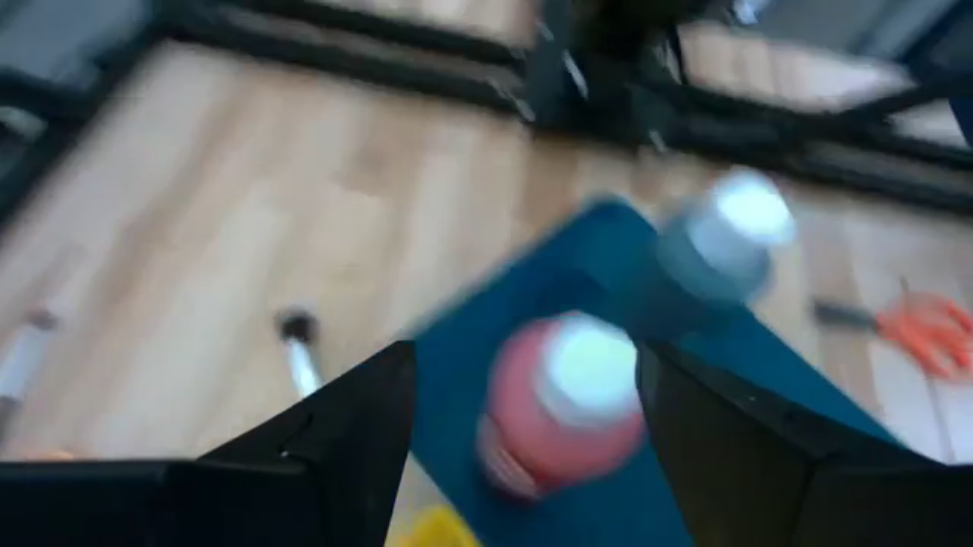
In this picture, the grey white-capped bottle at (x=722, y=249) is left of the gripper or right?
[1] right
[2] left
[1]
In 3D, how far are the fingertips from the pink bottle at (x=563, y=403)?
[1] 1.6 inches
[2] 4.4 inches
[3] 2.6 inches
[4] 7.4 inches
[1]
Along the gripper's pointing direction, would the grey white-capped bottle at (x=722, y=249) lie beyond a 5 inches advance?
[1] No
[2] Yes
[1]
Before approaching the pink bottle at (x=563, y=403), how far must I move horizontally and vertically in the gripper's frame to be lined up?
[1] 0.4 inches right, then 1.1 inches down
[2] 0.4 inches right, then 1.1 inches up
[1]
